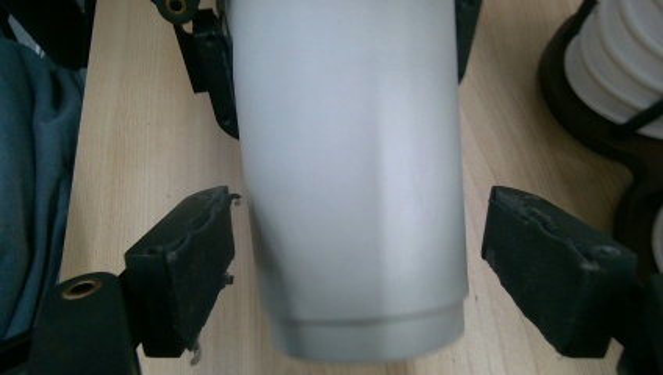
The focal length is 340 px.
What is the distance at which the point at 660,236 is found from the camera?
15.1cm

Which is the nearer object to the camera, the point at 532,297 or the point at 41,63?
the point at 532,297

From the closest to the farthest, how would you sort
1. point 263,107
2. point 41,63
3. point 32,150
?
1. point 263,107
2. point 32,150
3. point 41,63

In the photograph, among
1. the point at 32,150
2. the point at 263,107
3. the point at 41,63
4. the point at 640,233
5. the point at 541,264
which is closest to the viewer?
the point at 541,264

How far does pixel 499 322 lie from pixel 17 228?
0.24m

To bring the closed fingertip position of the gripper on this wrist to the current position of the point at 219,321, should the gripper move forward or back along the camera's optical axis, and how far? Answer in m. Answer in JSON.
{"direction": "forward", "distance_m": 0.059}

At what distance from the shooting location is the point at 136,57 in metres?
0.24

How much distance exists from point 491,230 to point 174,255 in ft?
0.25

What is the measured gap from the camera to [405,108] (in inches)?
3.33

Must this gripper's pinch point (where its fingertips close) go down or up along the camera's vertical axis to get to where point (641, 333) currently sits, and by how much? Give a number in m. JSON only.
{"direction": "down", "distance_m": 0.018}

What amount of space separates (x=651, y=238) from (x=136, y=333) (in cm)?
20.5

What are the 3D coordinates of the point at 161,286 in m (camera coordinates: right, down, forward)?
(-0.032, 0.019, 0.064)

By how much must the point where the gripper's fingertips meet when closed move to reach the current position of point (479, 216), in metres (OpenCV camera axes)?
(0.069, 0.009, 0.065)

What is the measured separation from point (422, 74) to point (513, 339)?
0.450 ft

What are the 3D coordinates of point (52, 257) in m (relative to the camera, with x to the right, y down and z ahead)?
(-0.156, 0.039, 0.189)

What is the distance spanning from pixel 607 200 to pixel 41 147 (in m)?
0.32

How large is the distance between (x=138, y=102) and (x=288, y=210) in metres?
0.19

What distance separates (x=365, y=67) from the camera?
0.08m

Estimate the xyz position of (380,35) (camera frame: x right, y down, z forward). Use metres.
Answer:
(0.012, -0.037, 0.083)

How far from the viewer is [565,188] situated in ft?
0.59

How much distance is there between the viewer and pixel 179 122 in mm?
215

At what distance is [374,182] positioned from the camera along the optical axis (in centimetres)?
8.2

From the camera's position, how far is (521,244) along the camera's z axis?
0.255ft

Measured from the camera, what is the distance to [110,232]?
19.4cm

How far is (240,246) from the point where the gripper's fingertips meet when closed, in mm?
96

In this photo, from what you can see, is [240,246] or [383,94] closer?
[383,94]
